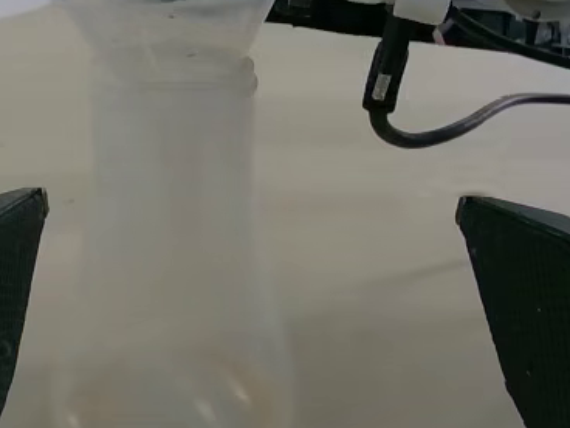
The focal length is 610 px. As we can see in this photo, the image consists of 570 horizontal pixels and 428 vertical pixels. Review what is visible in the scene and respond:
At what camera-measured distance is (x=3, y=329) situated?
0.077 m

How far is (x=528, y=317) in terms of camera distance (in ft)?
0.281

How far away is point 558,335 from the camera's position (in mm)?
79

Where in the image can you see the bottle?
[172,312]

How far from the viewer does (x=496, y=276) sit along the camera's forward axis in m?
0.095

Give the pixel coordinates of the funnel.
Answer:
(169, 16)

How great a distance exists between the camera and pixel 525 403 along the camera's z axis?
87 mm
